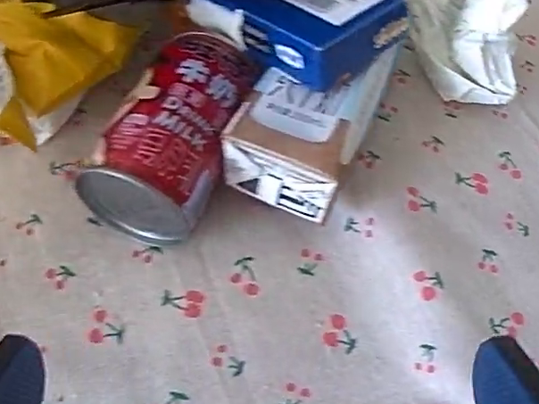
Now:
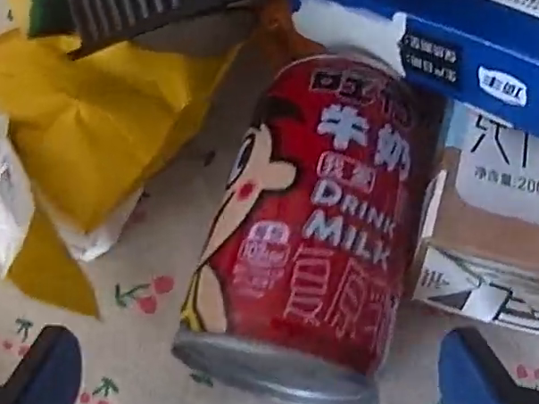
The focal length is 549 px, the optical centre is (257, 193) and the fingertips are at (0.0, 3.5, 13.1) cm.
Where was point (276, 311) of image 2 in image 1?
[129, 156]
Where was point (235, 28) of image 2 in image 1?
[151, 10]
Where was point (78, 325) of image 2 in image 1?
[23, 180]
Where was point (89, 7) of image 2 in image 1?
out of view
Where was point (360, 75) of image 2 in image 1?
[212, 44]
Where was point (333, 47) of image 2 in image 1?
[205, 28]
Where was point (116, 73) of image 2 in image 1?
[73, 29]
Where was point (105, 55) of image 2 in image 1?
[69, 18]
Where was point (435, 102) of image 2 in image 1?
[263, 67]
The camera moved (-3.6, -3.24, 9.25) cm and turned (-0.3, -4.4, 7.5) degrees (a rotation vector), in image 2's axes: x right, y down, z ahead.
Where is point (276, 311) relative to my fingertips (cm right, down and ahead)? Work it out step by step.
Match in image 1: (129, 156)
Lens distortion: small
Without the rotation = (129, 156) rotated by (0.3, 4.4, -7.5) degrees = (169, 168)
Parallax in y = 168 - 311 = -143 px
Pixels from centre = 168 - 193 = -25 px
Depth = (focal length * move down - pixels from centre * move ahead) / parallax = (549 * (-3.24) - (-25) * 9.25) / (-143) = (-1778.76 - (-231.25)) / (-143) = -1547.51 / (-143) = 10.8 cm
Right of the camera = (x - centre x) * depth / focal length = (276 - 257) * 10.8 / 549 = 0.4 cm
Down from the camera = (y - centre y) * depth / focal length = (311 - 193) * 10.8 / 549 = 2.3 cm
Offset = (right, down, depth) - fingertips = (0.4, 2.3, 10.8) - (0.0, 3.5, 13.1) = (0.4, -1.2, -2.3) cm
Is that point where the fingertips would close? maybe
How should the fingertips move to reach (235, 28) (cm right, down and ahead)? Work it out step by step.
Match in image 1: (151, 10)
Lens distortion: too large to triangulate
Depth: about 17.0 cm
Right of the camera: about -0.7 cm
Down from the camera: about -5.3 cm
Offset = (right, down, depth) - fingertips = (-0.7, -5.3, 17.0) - (0.0, 3.5, 13.1) = (-0.7, -8.8, 3.9) cm
Is that point where the fingertips would close? no
